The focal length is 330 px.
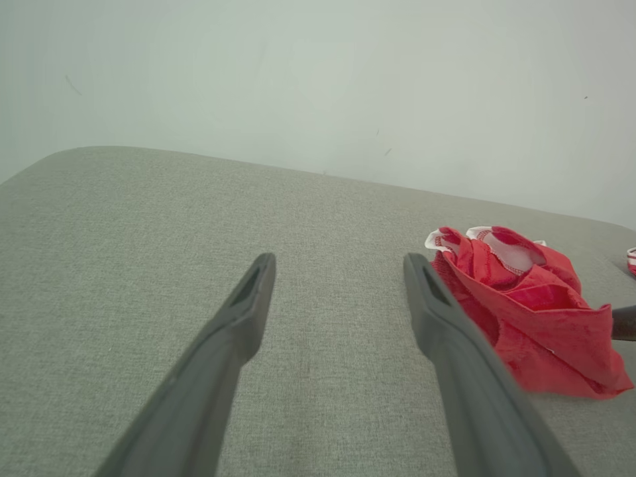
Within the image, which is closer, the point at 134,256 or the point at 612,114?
the point at 134,256

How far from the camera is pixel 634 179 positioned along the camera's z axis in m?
0.719

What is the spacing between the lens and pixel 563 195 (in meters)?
0.735

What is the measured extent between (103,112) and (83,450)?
1.941ft

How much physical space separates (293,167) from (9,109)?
51.6 centimetres

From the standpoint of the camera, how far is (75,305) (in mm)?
228

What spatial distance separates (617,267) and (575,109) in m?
0.392

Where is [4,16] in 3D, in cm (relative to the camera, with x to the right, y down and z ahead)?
(-49.6, -35.0, 48.5)

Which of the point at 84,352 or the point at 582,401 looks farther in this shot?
the point at 582,401

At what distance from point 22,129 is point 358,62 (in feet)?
2.046

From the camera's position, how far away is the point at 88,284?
0.798 ft

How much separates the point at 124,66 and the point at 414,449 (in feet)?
2.176

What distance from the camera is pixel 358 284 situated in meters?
0.282

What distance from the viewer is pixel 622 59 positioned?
1.850ft

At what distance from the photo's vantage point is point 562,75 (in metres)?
0.578

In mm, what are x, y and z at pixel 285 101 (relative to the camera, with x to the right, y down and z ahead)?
(-59, -251, 582)

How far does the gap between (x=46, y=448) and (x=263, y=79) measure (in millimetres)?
553

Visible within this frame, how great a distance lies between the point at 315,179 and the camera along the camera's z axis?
450 mm

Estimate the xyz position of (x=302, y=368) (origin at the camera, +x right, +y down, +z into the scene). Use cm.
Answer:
(-1.1, 8.6, 21.8)

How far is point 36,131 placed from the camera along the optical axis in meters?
0.590

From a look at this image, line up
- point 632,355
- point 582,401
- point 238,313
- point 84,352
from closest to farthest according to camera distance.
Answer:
point 238,313
point 84,352
point 582,401
point 632,355

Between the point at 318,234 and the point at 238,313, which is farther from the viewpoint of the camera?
the point at 318,234

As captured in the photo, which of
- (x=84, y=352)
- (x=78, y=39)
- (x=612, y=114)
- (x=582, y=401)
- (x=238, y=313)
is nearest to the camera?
(x=238, y=313)
